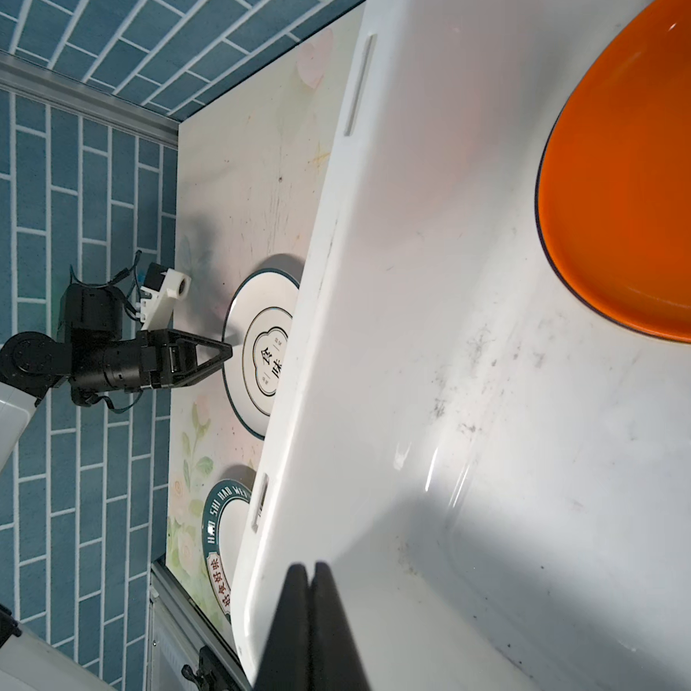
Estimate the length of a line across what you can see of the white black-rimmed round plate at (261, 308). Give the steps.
Actual size ~ 18.4 cm
Edge pixels: (239, 418), (269, 269)
Size in the image = sqrt((269 - 239)**2 + (418 - 269)**2) = 152 px
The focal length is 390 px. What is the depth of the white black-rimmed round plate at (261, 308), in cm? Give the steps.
Distance from the camera = focal length * actual size / size in the image = 390 * 18.4 / 152 = 47.2 cm
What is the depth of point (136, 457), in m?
0.70
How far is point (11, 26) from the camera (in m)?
0.45
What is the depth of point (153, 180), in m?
0.66
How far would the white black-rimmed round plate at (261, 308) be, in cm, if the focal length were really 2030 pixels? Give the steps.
Distance from the camera = focal length * actual size / size in the image = 2030 * 18.4 / 152 = 245.7 cm
